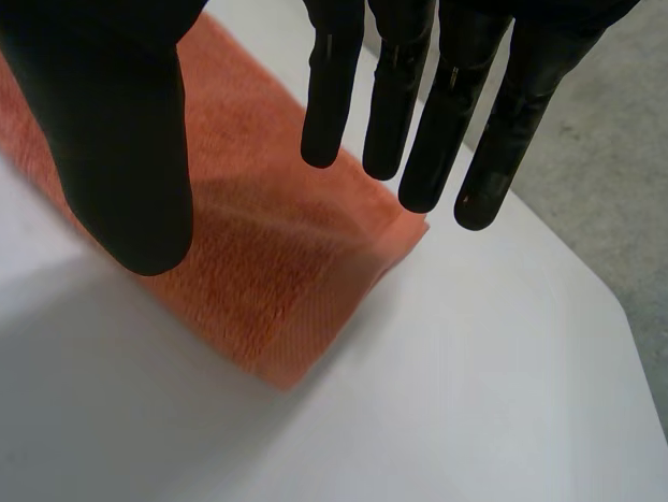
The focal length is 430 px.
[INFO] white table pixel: (422,414)
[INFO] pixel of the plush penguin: not found
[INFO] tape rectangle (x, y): tape rectangle not found
